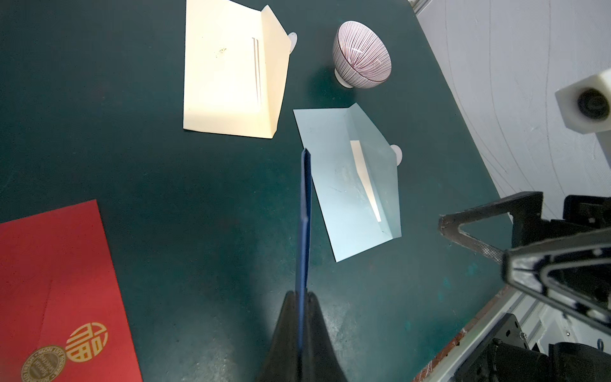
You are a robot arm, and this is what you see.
If a gradient fades the image to black at its bottom edge, which of the light blue envelope at pixel x=347, y=145 or the cream envelope at pixel x=236, y=38 would be dimmed more?
[A] the cream envelope
[B] the light blue envelope
B
If a scanner swept across the photo starting from its right edge, which would it reach first, the cream envelope at pixel x=236, y=38 or the light blue envelope at pixel x=347, y=145?
[A] the light blue envelope
[B] the cream envelope
A
Spin the picture half a turn in its own plane. Which side of the cream envelope at pixel x=236, y=38 is the light blue envelope at pixel x=347, y=145 on then, right or left?
[A] left
[B] right
A
